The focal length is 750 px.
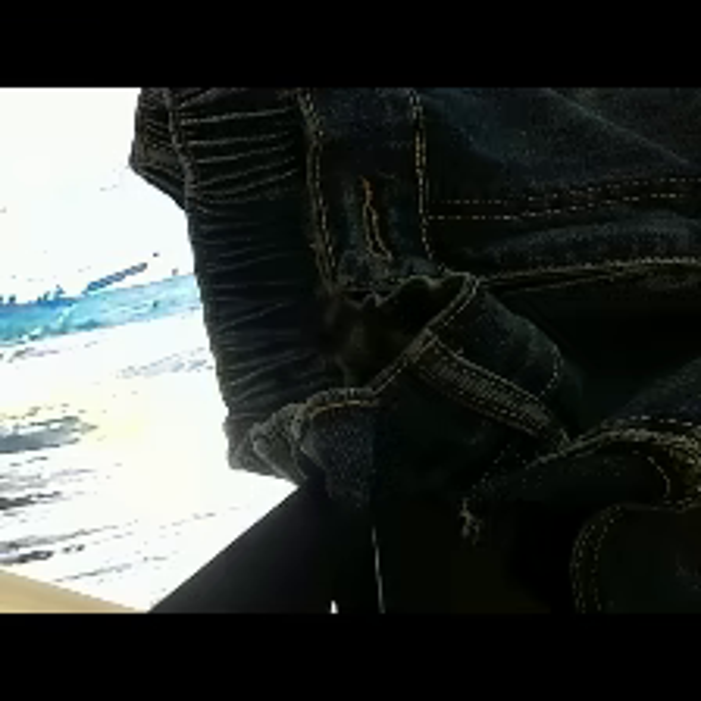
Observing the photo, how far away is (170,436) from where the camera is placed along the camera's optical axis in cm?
29.2

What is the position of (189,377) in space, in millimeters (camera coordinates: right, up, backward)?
(-54, -6, -294)

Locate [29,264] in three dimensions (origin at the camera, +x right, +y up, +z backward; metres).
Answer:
(-0.118, 0.039, -0.298)

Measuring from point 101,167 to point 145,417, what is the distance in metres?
0.102

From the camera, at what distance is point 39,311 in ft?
0.972

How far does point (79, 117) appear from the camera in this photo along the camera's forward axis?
11.88 inches

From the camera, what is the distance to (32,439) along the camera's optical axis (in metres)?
0.292

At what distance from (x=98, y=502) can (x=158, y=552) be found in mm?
30

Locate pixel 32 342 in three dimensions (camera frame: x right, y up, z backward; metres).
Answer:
(-0.116, 0.008, -0.295)

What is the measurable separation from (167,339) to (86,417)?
0.044m

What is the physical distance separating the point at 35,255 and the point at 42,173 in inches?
1.31

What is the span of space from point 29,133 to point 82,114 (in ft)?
0.074

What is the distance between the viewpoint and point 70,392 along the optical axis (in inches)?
11.56

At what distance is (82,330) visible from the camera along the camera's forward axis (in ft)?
0.971

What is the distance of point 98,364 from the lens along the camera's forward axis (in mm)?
295

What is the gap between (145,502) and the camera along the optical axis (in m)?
0.289

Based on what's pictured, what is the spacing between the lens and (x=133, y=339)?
0.970ft

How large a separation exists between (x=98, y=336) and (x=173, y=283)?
0.036 meters
